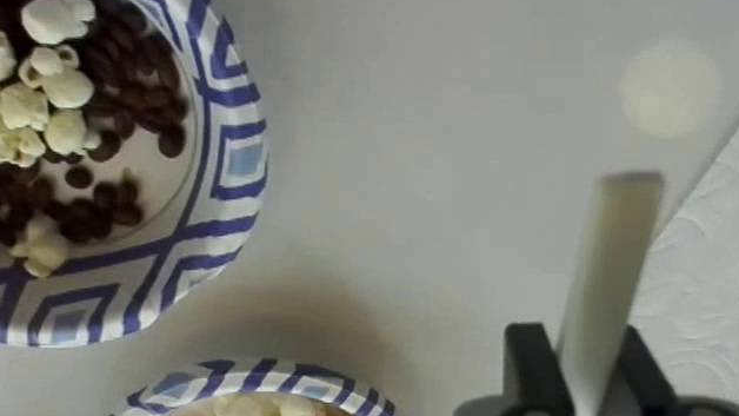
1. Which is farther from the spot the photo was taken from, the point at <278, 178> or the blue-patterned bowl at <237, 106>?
The point at <278, 178>
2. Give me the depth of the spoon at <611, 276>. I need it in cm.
14.8 cm
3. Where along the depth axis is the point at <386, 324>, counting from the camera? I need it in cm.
35.8 cm
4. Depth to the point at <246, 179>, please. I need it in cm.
29.2 cm
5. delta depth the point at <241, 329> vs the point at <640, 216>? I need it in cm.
21.1 cm
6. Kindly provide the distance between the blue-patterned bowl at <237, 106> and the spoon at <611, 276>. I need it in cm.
16.4 cm
